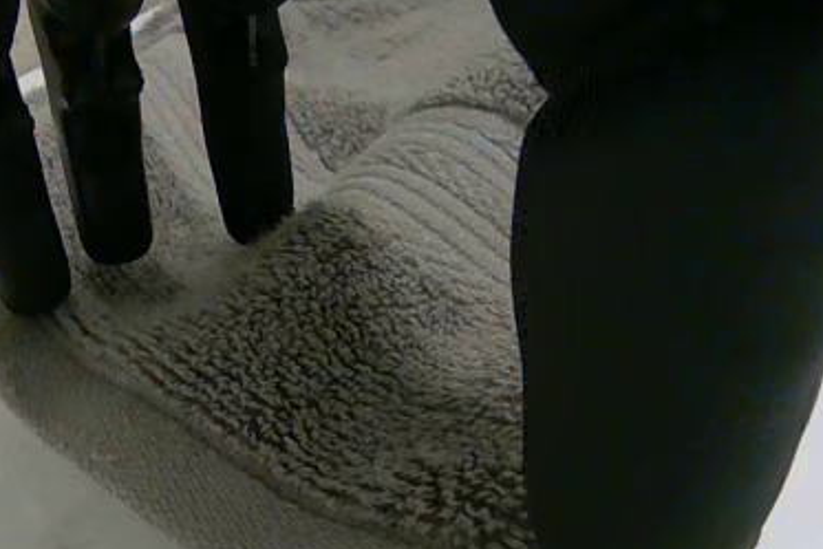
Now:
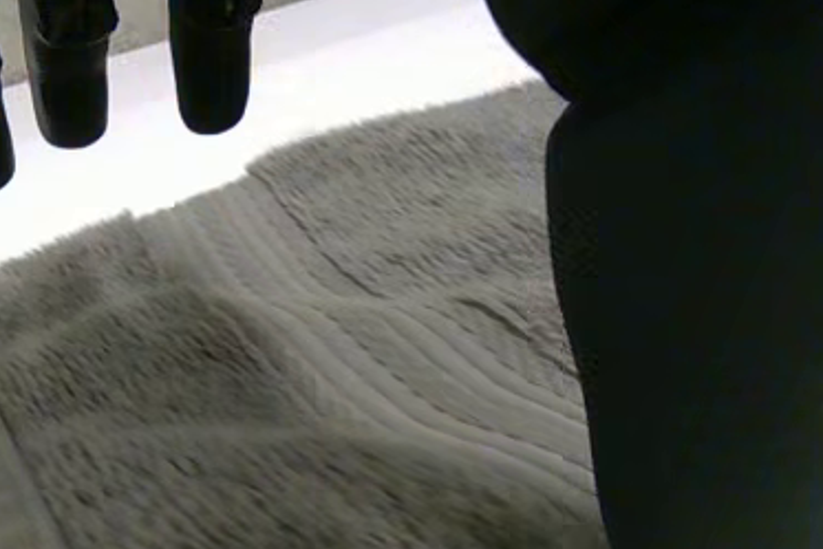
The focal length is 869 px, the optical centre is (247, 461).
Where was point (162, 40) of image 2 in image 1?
hidden
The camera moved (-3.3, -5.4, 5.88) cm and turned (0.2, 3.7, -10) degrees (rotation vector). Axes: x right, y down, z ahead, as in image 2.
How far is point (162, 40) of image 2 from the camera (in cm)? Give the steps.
In image 1: hidden, so can't triangulate
Depth ≈ 57.9 cm
